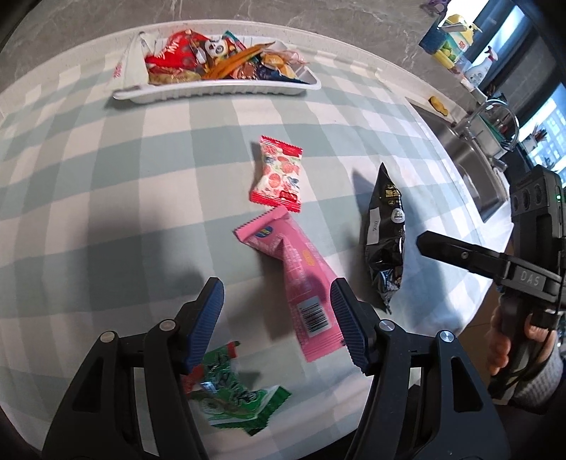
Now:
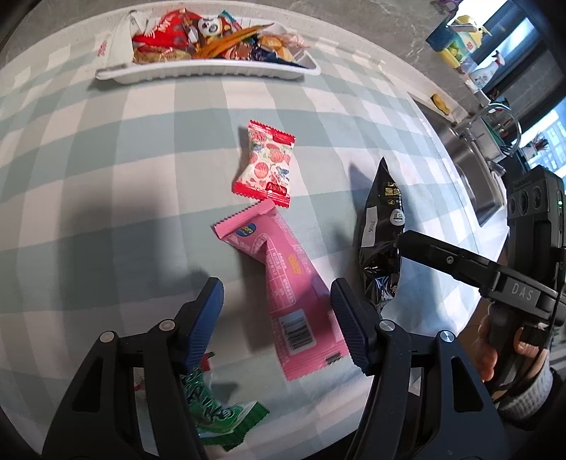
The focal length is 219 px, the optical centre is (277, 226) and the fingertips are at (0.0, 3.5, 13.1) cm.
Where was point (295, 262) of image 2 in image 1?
[309, 256]
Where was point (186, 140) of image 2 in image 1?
[204, 155]
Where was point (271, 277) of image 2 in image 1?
[288, 269]
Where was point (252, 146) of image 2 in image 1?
[265, 159]
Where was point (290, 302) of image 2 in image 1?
[306, 290]
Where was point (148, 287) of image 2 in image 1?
[176, 286]
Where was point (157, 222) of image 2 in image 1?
[184, 228]
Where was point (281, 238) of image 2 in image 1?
[295, 237]
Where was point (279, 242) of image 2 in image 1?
[294, 240]
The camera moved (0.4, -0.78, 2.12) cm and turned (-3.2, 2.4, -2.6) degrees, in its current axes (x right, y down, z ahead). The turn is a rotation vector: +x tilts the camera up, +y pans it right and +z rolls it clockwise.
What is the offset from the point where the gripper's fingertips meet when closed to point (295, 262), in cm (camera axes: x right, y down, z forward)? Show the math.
Match in image 1: (309, 256)
Lens distortion: small
Without the rotation = (309, 256) rotated by (3.2, -2.4, 2.6) degrees = (298, 245)
Shift in y = 245 - 262 = -17 px
Pixels from centre = 245 - 226 = 19 px
Depth = (focal length × move down - pixels from centre × move ahead) / shift = (219 × (-0.78) - 19 × 2.12) / (-17) = (-170.82 - 40.28) / (-17) = -211.1 / (-17) = 12.4 cm
Right of the camera = (x - centre x) × depth / focal length = (295 - 277) × 12.4 / 219 = 1.0 cm
Down from the camera = (y - centre y) × depth / focal length = (262 - 226) × 12.4 / 219 = 2.0 cm
Offset = (right, down, depth) - fingertips = (1.0, 2.0, 12.4) - (0.0, 3.5, 13.1) = (1.0, -1.5, -0.7) cm
Between the fingers? maybe
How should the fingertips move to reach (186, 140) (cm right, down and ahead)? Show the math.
Match in image 1: (204, 155)
Lens distortion: too large to triangulate
Estimated depth ≈ 16.8 cm
Right of the camera ≈ -8.0 cm
Down from the camera ≈ -7.5 cm
Offset = (right, down, depth) - fingertips = (-8.0, -7.5, 16.8) - (0.0, 3.5, 13.1) = (-8.0, -11.0, 3.7) cm
Between the fingers? no
